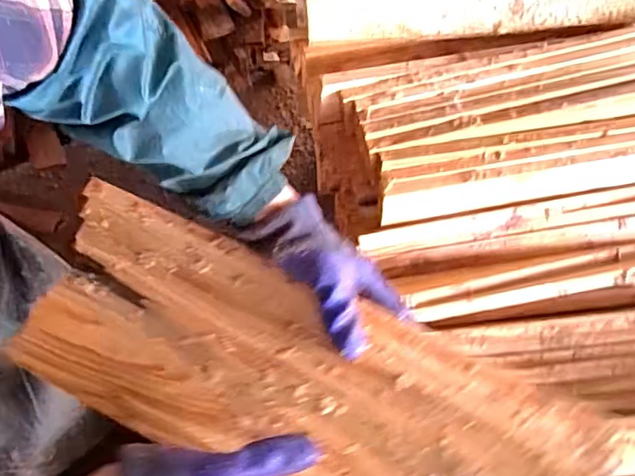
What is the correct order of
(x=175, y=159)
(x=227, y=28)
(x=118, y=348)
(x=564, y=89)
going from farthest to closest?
(x=227, y=28) > (x=564, y=89) > (x=118, y=348) > (x=175, y=159)

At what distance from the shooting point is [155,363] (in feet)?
1.399

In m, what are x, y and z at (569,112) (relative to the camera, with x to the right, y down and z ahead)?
(0.333, -0.166, 0.709)

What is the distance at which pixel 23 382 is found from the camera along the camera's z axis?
0.628 metres

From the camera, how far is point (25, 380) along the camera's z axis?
24.77 inches

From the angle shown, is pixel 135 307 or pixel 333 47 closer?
pixel 135 307

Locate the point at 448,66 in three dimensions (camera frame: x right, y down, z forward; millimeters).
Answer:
(175, -229, 719)

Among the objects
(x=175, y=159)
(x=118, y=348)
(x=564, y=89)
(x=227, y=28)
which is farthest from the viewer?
(x=227, y=28)

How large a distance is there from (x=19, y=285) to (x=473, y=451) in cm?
48.2

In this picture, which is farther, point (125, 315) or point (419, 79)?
point (419, 79)

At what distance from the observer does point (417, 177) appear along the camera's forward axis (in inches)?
26.97

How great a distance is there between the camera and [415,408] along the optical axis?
16.09 inches

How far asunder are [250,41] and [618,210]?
30.77 inches

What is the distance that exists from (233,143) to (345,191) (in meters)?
0.441

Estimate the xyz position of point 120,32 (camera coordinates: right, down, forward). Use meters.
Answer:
(-0.121, -0.126, 0.331)

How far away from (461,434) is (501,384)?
0.051 meters

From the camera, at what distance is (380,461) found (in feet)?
1.306

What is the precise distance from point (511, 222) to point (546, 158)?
9.6 cm

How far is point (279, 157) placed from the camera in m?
0.423

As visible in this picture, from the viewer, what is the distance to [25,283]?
56.6 centimetres

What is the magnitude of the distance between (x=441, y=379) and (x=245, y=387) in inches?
6.11

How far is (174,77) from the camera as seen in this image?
1.174ft
